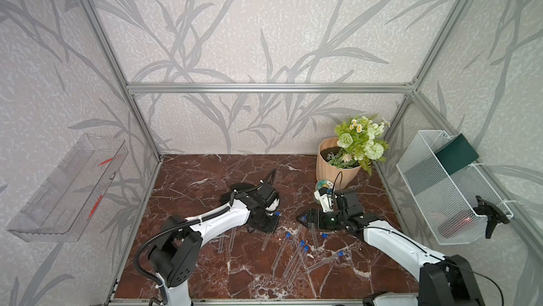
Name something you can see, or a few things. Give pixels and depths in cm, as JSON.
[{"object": "white wire mesh basket", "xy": [420, 166], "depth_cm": 104.6}, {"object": "green white artificial flowers", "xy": [356, 149], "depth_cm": 88.2}]
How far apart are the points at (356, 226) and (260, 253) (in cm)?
40.2
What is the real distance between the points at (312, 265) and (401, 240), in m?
0.401
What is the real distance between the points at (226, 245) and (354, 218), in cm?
49.8
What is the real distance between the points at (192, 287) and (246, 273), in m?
0.197
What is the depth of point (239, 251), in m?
0.902
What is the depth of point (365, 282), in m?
0.830
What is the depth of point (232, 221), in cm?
58.8
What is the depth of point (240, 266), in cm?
86.6
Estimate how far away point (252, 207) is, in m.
0.630
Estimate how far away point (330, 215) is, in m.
0.760
